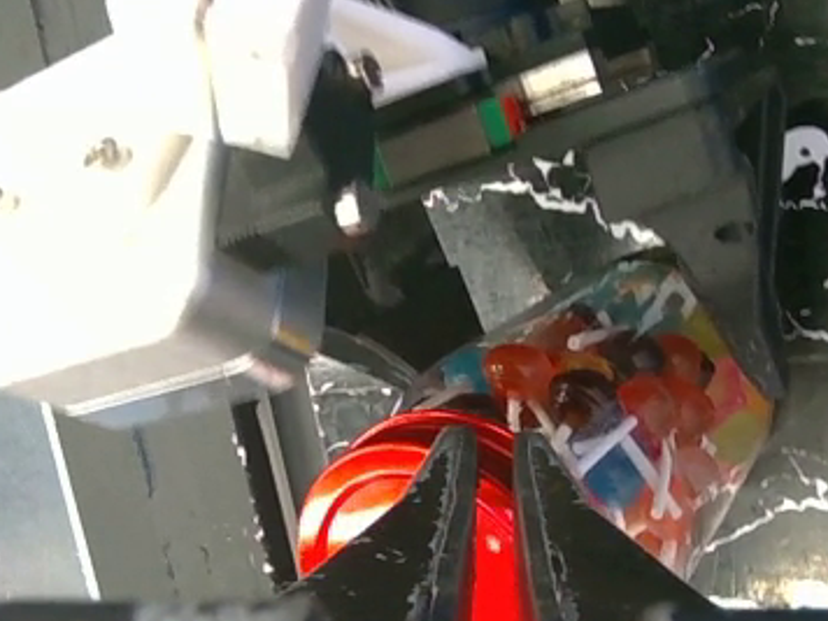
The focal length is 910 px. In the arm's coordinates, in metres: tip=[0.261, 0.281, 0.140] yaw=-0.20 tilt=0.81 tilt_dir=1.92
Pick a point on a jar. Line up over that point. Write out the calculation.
Jar: pixel (617, 368)
Where the gripper would land: (622, 373)
Offset right in the image ≈ -0.003 m
Offset up in the image ≈ -0.001 m
Image right, in the arm's axes = (cos(yaw), sin(yaw)) = (cos(-0.20), sin(-0.20)) = (0.980, -0.199)
Image up, in the arm's axes = (-sin(yaw), cos(yaw)) = (0.199, 0.980)
Move = offset right × image right + offset up × image up = -0.003 × (0.980, -0.199) + (-0.001) × (0.199, 0.980) = (-0.003, 0.000) m
Target = tip + move = (0.261, 0.281) + (-0.003, 0.000) = (0.258, 0.281) m
Distance to move = √((-0.003)² + 0.000²) = 0.003 m
Lined up before the move (within 0.02 m)? 0.003 < 0.02, so yes
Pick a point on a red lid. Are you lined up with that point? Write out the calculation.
Red lid: pixel (368, 477)
Where the gripper would land: (622, 373)
Offset right in the image ≈ -0.028 m
Offset up in the image ≈ -0.012 m
Image right, in the arm's axes = (cos(yaw), sin(yaw)) = (cos(-0.20), sin(-0.20)) = (0.980, -0.199)
Image up, in the arm's axes = (-sin(yaw), cos(yaw)) = (0.199, 0.980)
Move = offset right × image right + offset up × image up = -0.028 × (0.980, -0.199) + (-0.012) × (0.199, 0.980) = (-0.030, -0.006) m
Target = tip + move = (0.261, 0.281) + (-0.030, -0.006) = (0.231, 0.275) m
Distance to move = √((-0.030)² + (-0.006)²) = 0.031 m
Lined up (within 0.02 m)? 0.031 ≥ 0.02, so no
